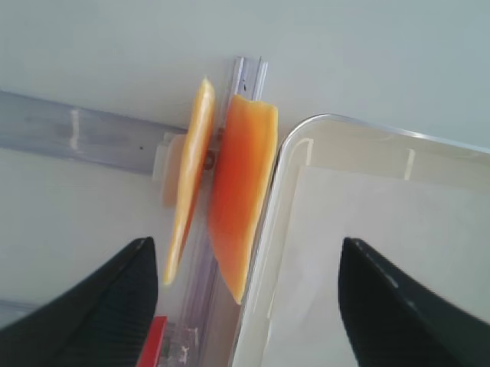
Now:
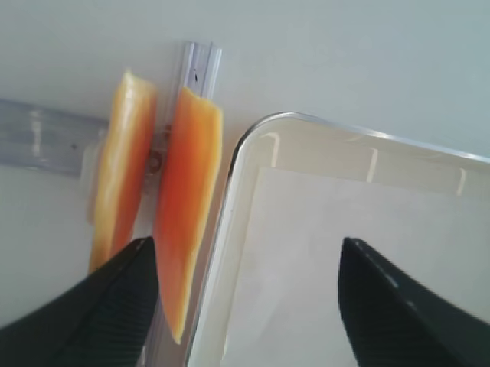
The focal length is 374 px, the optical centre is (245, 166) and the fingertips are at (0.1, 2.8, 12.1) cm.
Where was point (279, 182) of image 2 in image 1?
[317, 179]
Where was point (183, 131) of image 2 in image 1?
[236, 131]
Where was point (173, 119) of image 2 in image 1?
[225, 123]
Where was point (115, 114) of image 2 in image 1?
[196, 111]
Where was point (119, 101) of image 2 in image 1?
[198, 100]
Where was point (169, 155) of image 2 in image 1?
[222, 153]
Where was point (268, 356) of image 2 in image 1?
[308, 344]
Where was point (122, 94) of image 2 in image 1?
[202, 94]
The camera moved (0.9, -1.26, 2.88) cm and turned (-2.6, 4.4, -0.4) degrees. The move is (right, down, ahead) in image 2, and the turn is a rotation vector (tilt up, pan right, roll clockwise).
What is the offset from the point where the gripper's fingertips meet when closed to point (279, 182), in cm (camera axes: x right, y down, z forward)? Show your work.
In image 1: (317, 179)
Lens distortion: small
With the camera's turn undone = (317, 179) rotated by (2.6, -4.4, 0.4) degrees = (288, 162)
Parallax in y = 162 - 182 = -20 px
Pixels from centre = 162 - 166 = -4 px
Depth = (focal length * move down - pixels from centre * move ahead) / parallax = (374 * (-1.26) - (-4) * 2.88) / (-20) = (-471.24 - (-11.52)) / (-20) = -459.72 / (-20) = 23.0 cm
Right of the camera = (x - centre x) * depth / focal length = (279 - 245) * 23.0 / 374 = 2.1 cm
Down from the camera = (y - centre y) * depth / focal length = (182 - 166) * 23.0 / 374 = 1.0 cm
From the fingertips = (right, down, depth) - fingertips = (2.1, 1.0, 23.0) - (0.1, 2.8, 12.1) = (2.0, -1.8, 10.9) cm
Between the fingers? no
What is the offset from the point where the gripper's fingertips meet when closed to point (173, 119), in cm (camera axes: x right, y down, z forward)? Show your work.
In image 1: (225, 123)
Lens distortion: small
With the camera's turn undone = (225, 123) rotated by (2.6, -4.4, 0.4) degrees = (196, 105)
Parallax in x = 196 - 173 = 23 px
Pixels from centre = 196 - 245 = -49 px
Depth = (focal length * move right - pixels from centre * move ahead) / parallax = (374 * 0.9 - (-49) * 2.88) / 23 = (336.6 - (-141.12)) / 23 = 477.72 / 23 = 20.8 cm
Right of the camera = (x - centre x) * depth / focal length = (173 - 245) * 20.8 / 374 = -4.0 cm
Down from the camera = (y - centre y) * depth / focal length = (119 - 166) * 20.8 / 374 = -2.6 cm
From the fingertips = (right, down, depth) - fingertips = (-4.0, -2.6, 20.8) - (0.1, 2.8, 12.1) = (-4.1, -5.4, 8.7) cm
Between the fingers? no
